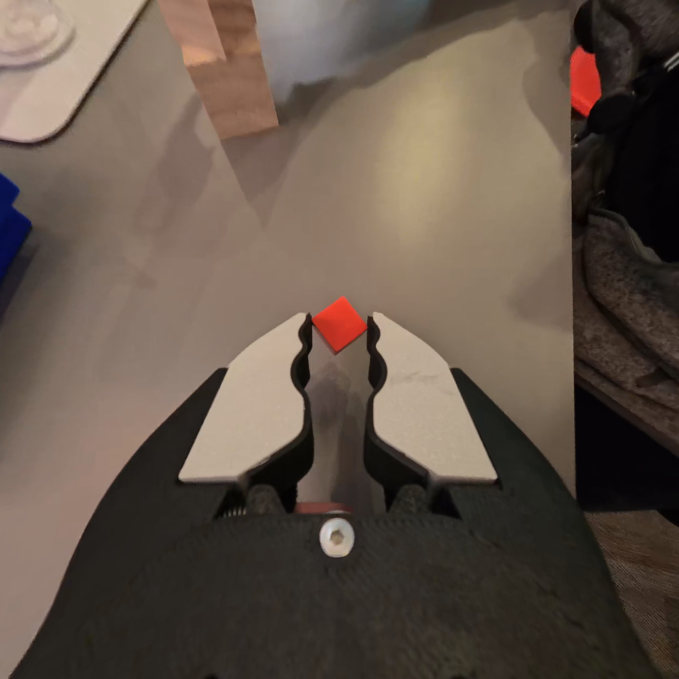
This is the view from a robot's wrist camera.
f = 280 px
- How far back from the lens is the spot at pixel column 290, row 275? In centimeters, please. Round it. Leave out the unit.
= 20
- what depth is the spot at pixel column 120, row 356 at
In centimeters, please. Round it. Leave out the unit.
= 19
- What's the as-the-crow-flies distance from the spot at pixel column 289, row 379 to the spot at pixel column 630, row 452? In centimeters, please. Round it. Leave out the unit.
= 37
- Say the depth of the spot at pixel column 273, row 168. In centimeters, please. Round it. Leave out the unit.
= 22
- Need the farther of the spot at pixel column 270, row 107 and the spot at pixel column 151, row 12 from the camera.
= spot at pixel column 151, row 12
